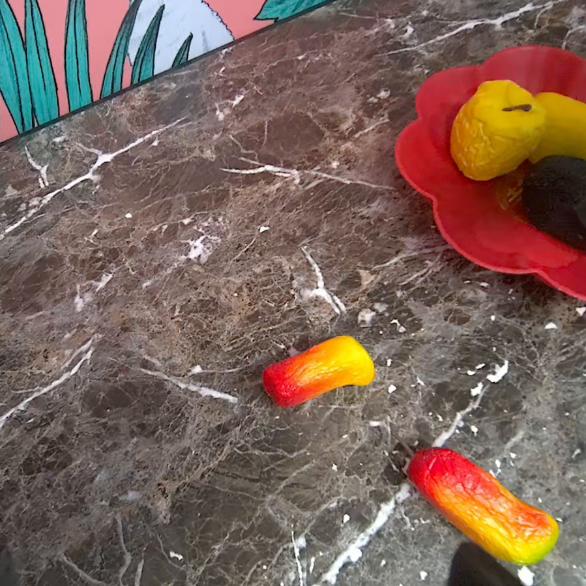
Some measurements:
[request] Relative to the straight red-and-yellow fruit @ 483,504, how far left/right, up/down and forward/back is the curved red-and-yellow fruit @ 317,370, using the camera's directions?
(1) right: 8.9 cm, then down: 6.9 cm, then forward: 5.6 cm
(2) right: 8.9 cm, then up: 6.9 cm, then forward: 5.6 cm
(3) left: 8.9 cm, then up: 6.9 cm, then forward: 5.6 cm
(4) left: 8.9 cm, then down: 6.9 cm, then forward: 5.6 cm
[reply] 3
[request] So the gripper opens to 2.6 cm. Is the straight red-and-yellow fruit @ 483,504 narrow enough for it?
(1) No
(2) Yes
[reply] 1
